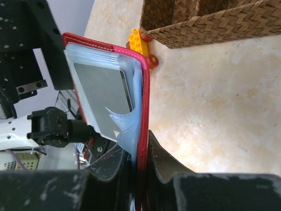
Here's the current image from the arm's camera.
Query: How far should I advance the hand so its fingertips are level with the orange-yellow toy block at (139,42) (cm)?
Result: Depth-wise, along the approach, the orange-yellow toy block at (139,42) lies in front of the fingers by 27.4 cm.
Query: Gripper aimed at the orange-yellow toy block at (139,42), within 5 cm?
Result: No
